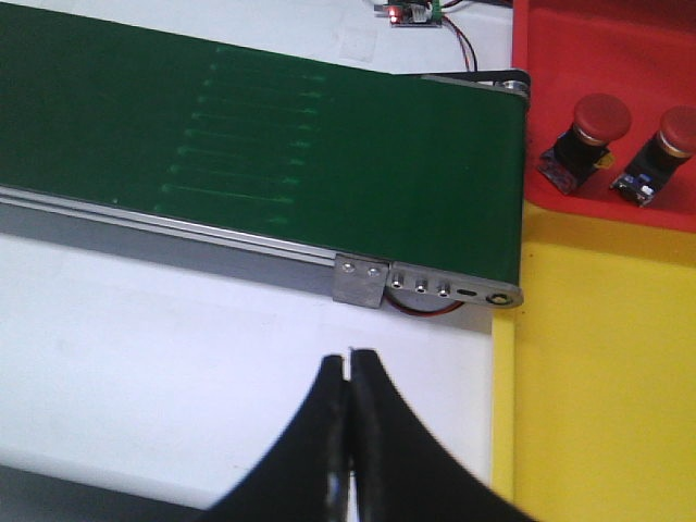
Prompt: Gust hitting the red-capped push button at (603,116) on its outward-facing side: would it move right or left in the photo?
Response: left

Prompt: Which way, left or right, should the red-capped push button at (603,116) be pushed, as seen from the camera, to bring it to the middle of the picture?
Response: left

